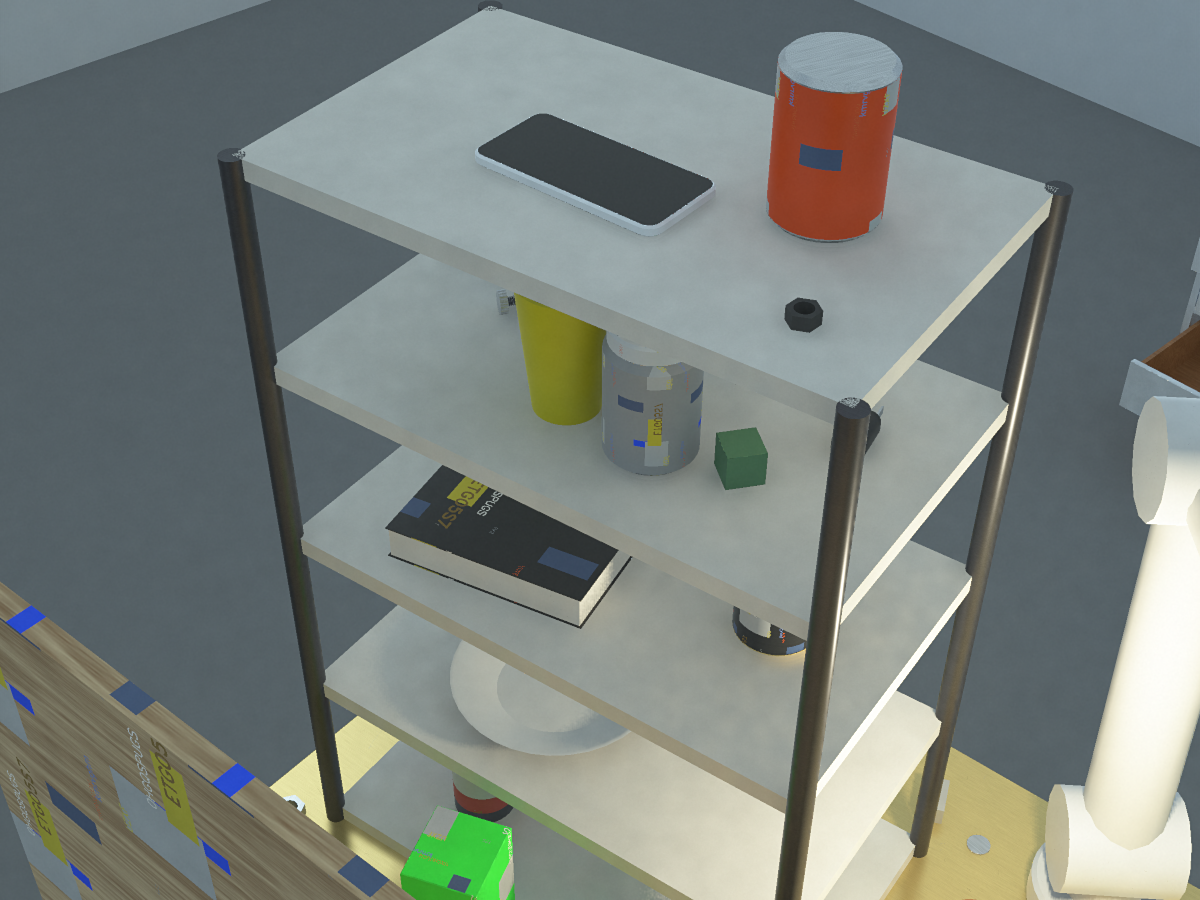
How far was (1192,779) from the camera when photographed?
254.3cm

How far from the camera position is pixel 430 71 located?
1.19 m

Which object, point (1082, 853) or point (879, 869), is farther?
point (879, 869)

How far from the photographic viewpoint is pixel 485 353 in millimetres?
1221

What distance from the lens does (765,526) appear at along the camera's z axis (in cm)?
107.7

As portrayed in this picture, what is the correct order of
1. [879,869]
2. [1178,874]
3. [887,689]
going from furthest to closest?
1. [879,869]
2. [1178,874]
3. [887,689]

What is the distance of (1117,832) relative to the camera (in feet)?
4.50

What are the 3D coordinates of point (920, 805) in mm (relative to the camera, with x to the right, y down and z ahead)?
(290, 322, 1479)

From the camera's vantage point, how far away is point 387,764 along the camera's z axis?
158.4 centimetres

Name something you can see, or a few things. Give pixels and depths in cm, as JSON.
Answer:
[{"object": "book", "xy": [504, 548], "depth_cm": 126.8}, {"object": "can", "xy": [832, 136], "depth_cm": 96.7}]

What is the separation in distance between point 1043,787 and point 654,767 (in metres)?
1.36

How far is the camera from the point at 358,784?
5.135 feet

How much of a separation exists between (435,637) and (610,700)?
325 mm

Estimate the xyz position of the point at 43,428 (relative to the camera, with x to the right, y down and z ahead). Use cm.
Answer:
(-108.5, -4.2, 318.7)

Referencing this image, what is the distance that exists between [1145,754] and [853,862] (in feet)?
1.00

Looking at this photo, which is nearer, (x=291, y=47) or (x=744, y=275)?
(x=744, y=275)

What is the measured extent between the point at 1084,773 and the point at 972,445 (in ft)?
5.18

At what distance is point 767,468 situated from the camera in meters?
1.12
